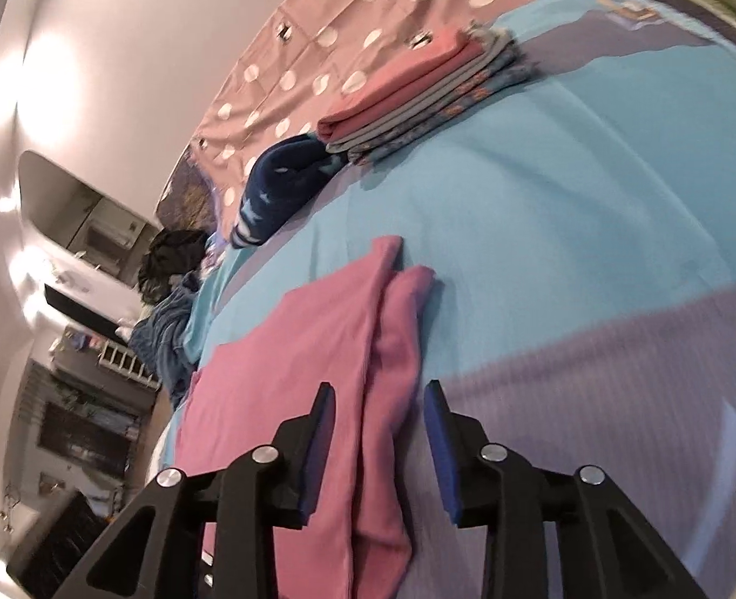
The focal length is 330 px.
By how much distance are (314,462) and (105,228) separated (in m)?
4.528

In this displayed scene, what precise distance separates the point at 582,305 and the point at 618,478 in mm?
77

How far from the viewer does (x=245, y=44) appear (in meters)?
0.932

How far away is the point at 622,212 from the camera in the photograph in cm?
13.0

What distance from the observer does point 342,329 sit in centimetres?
22.9

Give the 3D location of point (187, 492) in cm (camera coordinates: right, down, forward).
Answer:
(-4.5, 4.6, 6.2)

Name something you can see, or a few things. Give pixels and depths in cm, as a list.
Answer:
- dusty pink sheet (332,37): 78.7 cm
- bed (575,199): 15.1 cm

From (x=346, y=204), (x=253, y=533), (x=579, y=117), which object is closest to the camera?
(x=253, y=533)

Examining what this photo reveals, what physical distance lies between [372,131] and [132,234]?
4308 mm

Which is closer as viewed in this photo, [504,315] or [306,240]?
[504,315]

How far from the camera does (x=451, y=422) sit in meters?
0.088

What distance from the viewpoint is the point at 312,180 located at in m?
0.436

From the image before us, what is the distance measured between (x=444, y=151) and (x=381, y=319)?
0.160m

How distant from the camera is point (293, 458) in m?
0.077

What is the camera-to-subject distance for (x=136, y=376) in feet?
11.569

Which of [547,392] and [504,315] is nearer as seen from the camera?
[547,392]

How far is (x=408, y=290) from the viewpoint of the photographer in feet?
0.658

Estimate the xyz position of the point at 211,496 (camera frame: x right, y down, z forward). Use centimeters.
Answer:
(-3.9, 4.7, 6.4)
